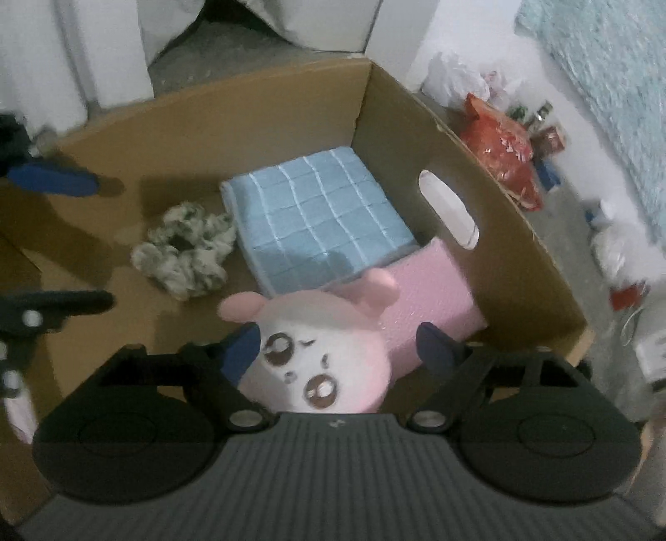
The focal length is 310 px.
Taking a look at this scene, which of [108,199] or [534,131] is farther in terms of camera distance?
[534,131]

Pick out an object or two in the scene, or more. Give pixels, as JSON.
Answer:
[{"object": "pink plush toy", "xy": [328, 354]}]

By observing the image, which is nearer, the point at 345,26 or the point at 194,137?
the point at 194,137

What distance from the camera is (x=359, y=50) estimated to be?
1.355 meters

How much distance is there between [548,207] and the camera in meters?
1.142

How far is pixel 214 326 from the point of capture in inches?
8.12

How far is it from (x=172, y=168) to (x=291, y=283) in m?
0.133

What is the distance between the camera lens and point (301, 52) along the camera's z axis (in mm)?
1197

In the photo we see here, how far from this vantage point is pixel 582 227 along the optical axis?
1.165m

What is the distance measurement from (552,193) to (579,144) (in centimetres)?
28.9

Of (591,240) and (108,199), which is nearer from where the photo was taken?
(108,199)

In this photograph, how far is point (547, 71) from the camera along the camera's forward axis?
97.6 cm

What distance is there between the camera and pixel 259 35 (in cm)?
119.1

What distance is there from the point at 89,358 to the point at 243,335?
16.8cm

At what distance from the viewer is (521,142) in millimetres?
1044

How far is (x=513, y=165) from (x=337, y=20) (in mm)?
1019

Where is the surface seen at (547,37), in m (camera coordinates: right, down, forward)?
(0.930, -0.966, 0.855)

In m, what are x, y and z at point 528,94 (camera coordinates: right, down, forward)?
(0.923, -0.782, 1.126)
